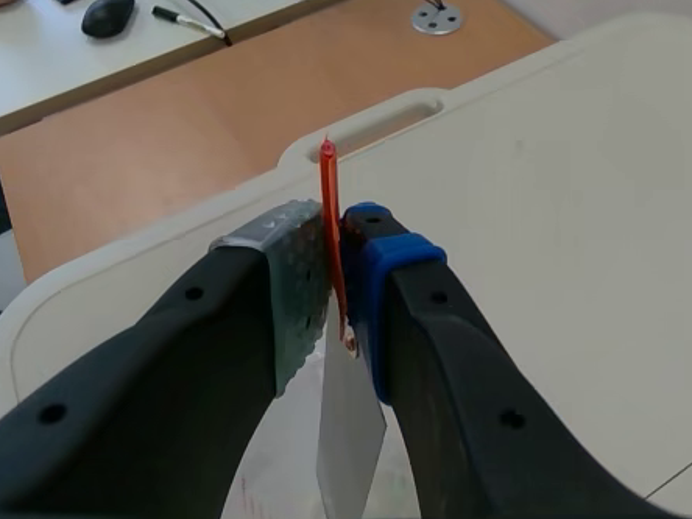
Would you say the spot at pixel (605, 315) or the spot at pixel (284, 367) is farther from the camera? -> spot at pixel (605, 315)
The orange handle at (331, 217) is how far from the camera in millimeters? Number only. -> 124
At what distance from the camera does the spot at pixel (511, 504) appear in millimeters? Number only. -> 56
The spot at pixel (234, 8) or the spot at pixel (533, 158): which one is farther away from the camera? -> spot at pixel (234, 8)
